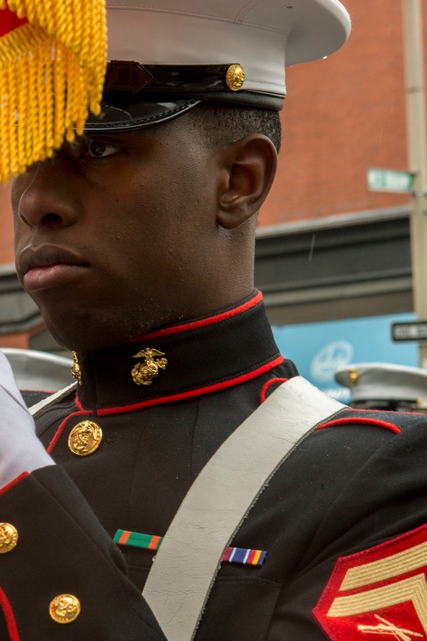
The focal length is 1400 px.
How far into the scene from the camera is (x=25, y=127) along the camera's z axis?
1323mm

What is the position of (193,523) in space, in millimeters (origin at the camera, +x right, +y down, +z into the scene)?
(-23, 236, 1613)

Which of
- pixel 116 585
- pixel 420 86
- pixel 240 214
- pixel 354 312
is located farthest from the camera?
pixel 354 312

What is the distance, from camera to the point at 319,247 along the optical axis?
55.1ft

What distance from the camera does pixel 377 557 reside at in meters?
1.53

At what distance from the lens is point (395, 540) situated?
1.54 meters

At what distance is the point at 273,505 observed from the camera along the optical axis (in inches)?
64.0

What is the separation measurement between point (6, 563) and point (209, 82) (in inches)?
29.8

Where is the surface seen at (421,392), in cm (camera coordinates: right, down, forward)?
(134, 46, 910)

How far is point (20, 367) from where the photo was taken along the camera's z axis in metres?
5.61

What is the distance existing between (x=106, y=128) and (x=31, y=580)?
2.00 ft

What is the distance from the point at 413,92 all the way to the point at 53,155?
11.7 metres

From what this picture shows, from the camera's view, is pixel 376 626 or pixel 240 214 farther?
pixel 240 214

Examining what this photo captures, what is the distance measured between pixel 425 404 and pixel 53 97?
8179 millimetres

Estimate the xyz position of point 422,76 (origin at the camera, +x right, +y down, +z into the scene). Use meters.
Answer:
(2.04, -2.38, 14.07)

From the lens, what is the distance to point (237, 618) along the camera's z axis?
60.9 inches

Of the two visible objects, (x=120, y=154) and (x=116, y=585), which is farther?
(x=120, y=154)

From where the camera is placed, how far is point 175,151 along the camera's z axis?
175 cm

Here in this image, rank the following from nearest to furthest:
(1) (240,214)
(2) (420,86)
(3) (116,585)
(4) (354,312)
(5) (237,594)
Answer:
1. (3) (116,585)
2. (5) (237,594)
3. (1) (240,214)
4. (2) (420,86)
5. (4) (354,312)

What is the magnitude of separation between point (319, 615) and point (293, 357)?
14778 millimetres

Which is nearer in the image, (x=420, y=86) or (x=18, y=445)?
(x=18, y=445)

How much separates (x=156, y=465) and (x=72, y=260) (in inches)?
11.0

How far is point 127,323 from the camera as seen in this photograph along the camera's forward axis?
69.7 inches
